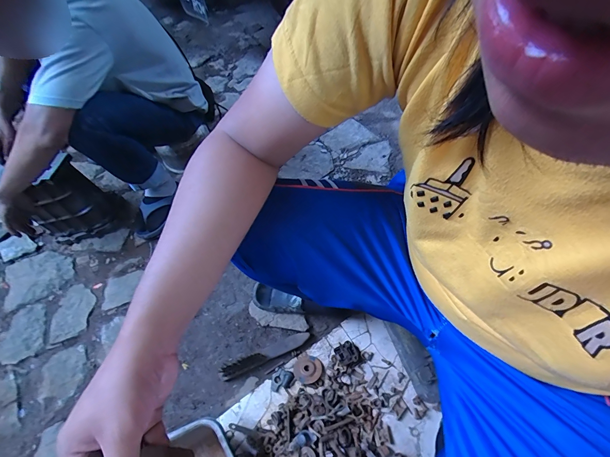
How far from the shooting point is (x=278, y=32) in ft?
0.90

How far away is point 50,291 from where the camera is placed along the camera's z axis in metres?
0.90

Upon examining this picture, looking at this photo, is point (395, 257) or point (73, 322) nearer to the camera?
point (395, 257)

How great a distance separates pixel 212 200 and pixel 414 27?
0.23m

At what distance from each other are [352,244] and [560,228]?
242 millimetres

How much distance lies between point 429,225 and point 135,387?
0.32 metres

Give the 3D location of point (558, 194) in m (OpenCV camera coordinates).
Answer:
(0.166, -0.023, 0.199)

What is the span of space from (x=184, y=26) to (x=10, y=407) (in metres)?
1.87

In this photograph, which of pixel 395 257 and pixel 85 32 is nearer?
pixel 395 257

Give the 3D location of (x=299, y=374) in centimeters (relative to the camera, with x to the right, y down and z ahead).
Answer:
(-1.3, 36.2, 75.4)

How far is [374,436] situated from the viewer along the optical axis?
67.4 cm

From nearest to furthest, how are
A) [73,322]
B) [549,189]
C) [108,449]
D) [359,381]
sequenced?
1. [549,189]
2. [108,449]
3. [359,381]
4. [73,322]

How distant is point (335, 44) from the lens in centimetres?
23.9

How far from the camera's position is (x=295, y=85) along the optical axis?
0.28m

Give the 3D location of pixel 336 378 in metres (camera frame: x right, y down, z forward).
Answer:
(0.078, 0.369, 0.747)

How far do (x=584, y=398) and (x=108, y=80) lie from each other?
993 millimetres

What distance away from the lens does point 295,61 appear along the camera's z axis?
0.878ft

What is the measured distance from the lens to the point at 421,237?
0.34 m

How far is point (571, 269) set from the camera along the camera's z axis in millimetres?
207

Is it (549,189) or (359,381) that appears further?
(359,381)

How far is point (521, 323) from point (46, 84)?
0.85m

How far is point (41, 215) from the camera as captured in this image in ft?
2.85

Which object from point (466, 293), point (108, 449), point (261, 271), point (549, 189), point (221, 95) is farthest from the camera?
point (221, 95)
